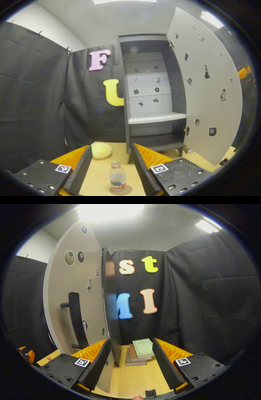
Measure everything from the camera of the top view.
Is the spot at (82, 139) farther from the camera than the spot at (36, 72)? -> Yes
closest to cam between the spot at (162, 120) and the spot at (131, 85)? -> The spot at (162, 120)
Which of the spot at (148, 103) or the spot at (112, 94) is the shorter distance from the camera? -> The spot at (148, 103)
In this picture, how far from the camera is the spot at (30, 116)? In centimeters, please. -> Roughly 47.7cm
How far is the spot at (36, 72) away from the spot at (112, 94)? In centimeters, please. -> Roughly 85.8cm
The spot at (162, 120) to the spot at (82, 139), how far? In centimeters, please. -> Roughly 97.3cm
